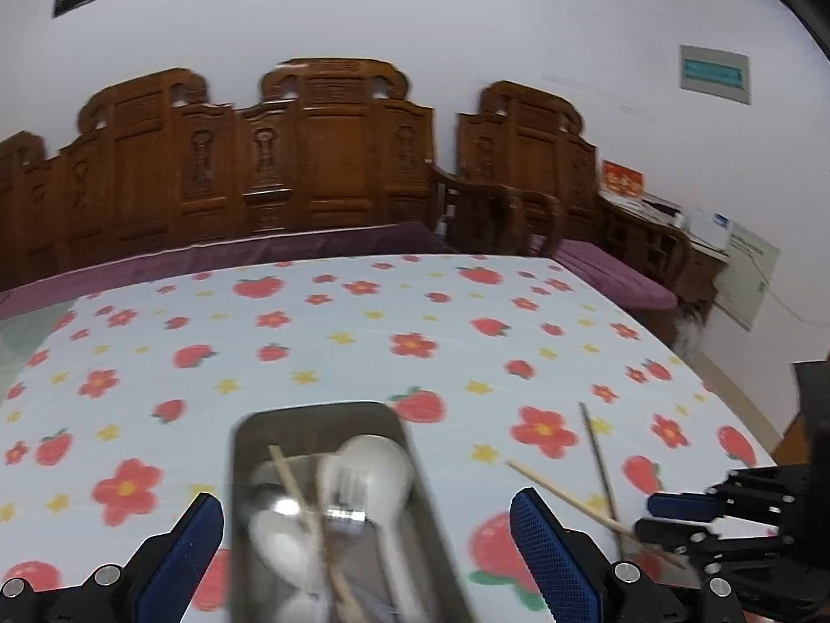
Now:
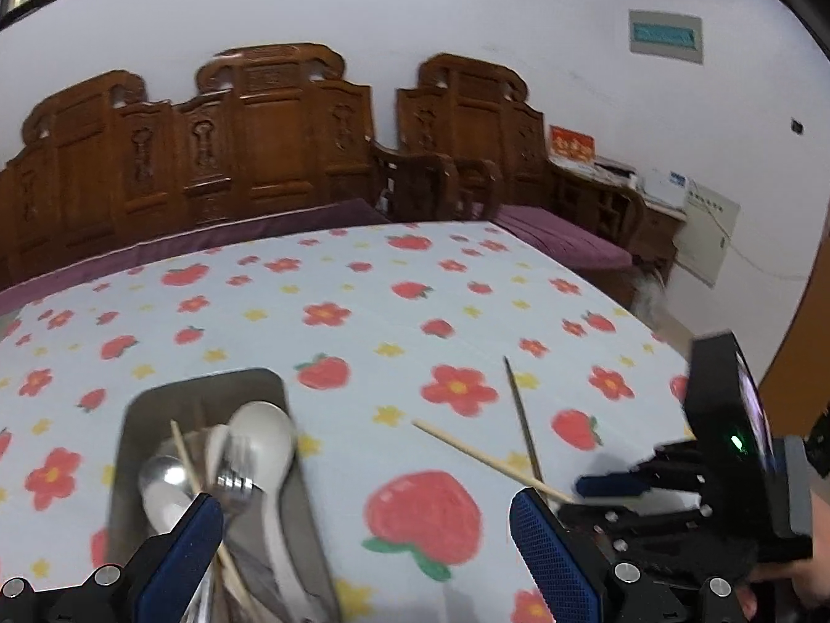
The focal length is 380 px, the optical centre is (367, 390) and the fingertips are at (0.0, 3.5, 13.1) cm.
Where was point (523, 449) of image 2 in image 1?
[601, 491]
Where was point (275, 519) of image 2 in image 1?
[393, 553]
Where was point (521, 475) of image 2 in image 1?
[600, 515]
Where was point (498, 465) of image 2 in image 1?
[581, 506]
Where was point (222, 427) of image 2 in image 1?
[331, 457]
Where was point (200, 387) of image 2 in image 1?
[311, 415]
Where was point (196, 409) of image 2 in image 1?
[309, 439]
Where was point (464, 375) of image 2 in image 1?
[547, 418]
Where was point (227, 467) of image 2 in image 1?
[335, 499]
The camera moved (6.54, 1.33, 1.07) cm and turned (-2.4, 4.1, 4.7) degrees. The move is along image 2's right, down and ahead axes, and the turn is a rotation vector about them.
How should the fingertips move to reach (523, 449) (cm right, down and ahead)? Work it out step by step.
Match in image 1: (601, 491)
Lens distortion: too large to triangulate
Depth ≈ 28.7 cm
Right of the camera ≈ 12.7 cm
Down from the camera ≈ 4.8 cm
From the fingertips = (right, down, depth) − fingertips = (12.7, 4.8, 28.7) − (0.0, 3.5, 13.1) = (12.7, 1.3, 15.6) cm
Between the fingers? no
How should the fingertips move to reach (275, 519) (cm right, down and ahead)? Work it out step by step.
Match in image 1: (393, 553)
Lens distortion: too large to triangulate
Depth ≈ 21.4 cm
Right of the camera ≈ -5.5 cm
Down from the camera ≈ 7.7 cm
From the fingertips = (right, down, depth) − fingertips = (-5.5, 7.7, 21.4) − (0.0, 3.5, 13.1) = (-5.5, 4.2, 8.3) cm
Between the fingers? no
